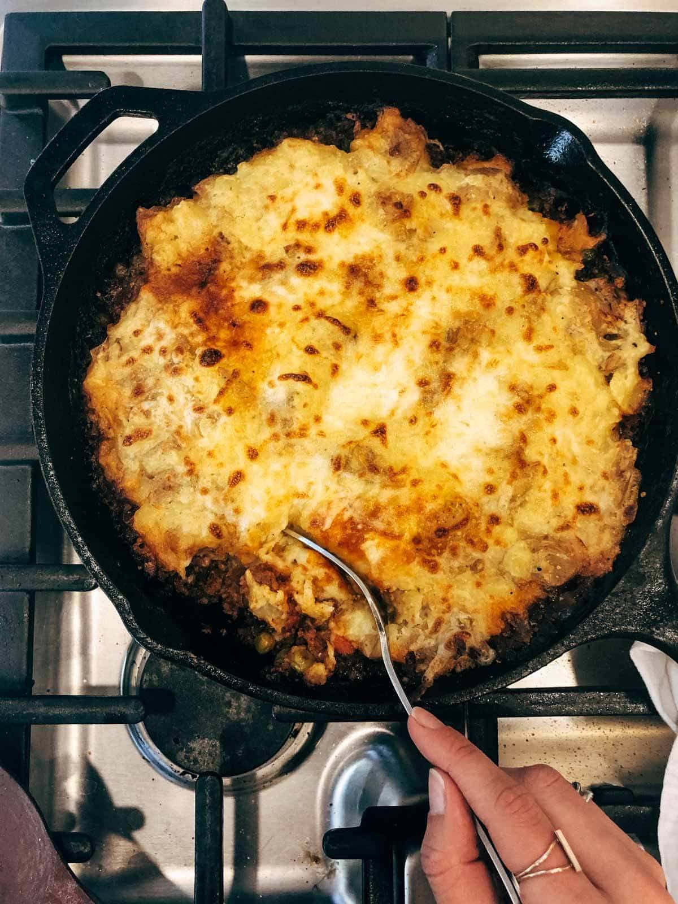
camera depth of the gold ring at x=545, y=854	36 cm.
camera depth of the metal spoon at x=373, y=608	39 cm.
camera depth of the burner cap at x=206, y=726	46 cm.
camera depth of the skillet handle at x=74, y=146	40 cm.
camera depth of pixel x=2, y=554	44 cm.
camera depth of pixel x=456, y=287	40 cm.
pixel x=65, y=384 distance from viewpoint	42 cm.
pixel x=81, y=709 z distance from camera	43 cm.
